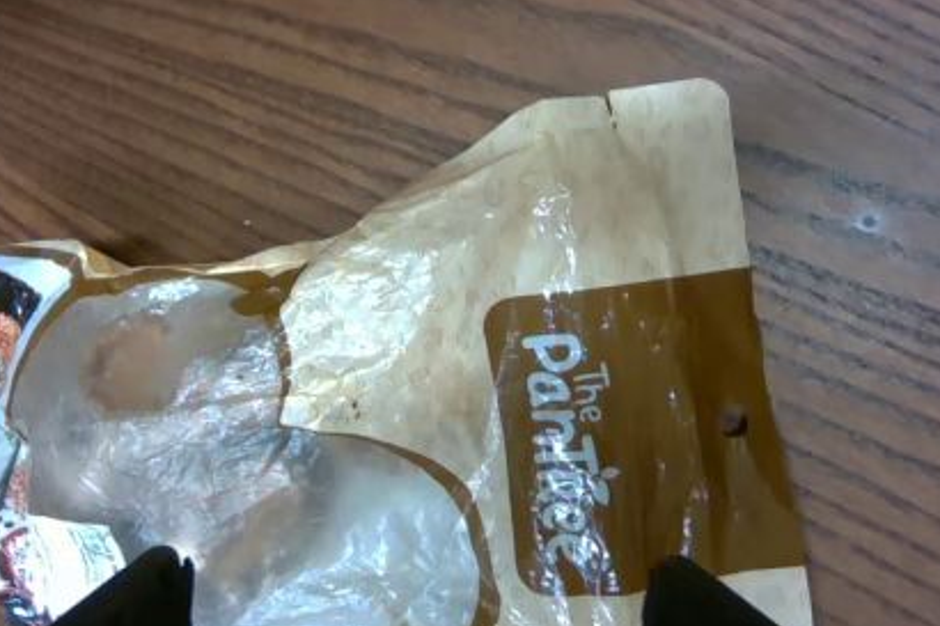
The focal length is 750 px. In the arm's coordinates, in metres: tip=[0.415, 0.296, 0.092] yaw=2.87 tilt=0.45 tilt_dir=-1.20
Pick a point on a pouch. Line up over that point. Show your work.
Pouch: at (397, 368)
Where the gripper would land: (523, 465)
Offset right in the image: about -0.027 m
Offset up in the image: about 0.019 m
Image right, in the arm's axes = (cos(yaw), sin(yaw)) = (cos(2.87), sin(2.87)) = (-0.963, 0.268)
Image up, in the arm's axes = (-sin(yaw), cos(yaw)) = (-0.268, -0.963)
Move = offset right * image right + offset up * image up = -0.027 * (-0.963, 0.268) + 0.019 * (-0.268, -0.963) = (0.021, -0.026) m
Target = tip + move = (0.415, 0.296) + (0.021, -0.026) = (0.436, 0.270) m
Length of the move = sqrt(0.021^2 + (-0.026)^2) = 0.033 m
Lined up to begin with (within 0.02 m)? 0.033 >= 0.02, so no
